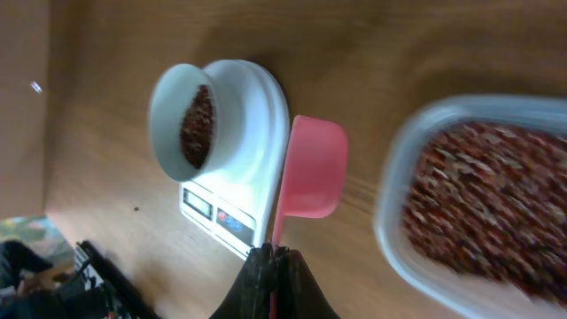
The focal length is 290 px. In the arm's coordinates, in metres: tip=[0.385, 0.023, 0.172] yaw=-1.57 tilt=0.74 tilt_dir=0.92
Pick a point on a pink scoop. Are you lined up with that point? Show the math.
Pink scoop: pixel (312, 177)
Spot straight below the gripper: (381, 213)
Gap right in the image ≈ 0.000 m
Gap up in the image ≈ 0.027 m
Image right, in the arm's axes = (cos(yaw), sin(yaw)) = (cos(-1.57), sin(-1.57)) = (0.001, -1.000)
Image up, in the arm's axes = (-sin(yaw), cos(yaw)) = (1.000, 0.001)
Move = gap right × image right + gap up × image up = 0.000 × (0.001, -1.000) + 0.027 × (1.000, 0.001) = (0.027, 0.000) m
New position = tip + move = (0.385, 0.023) + (0.027, 0.000) = (0.412, 0.023) m
Distance to move = √(0.027² + 0.000²) = 0.027 m
Lined up (within 0.02 m)? 0.027 ≥ 0.02, so no
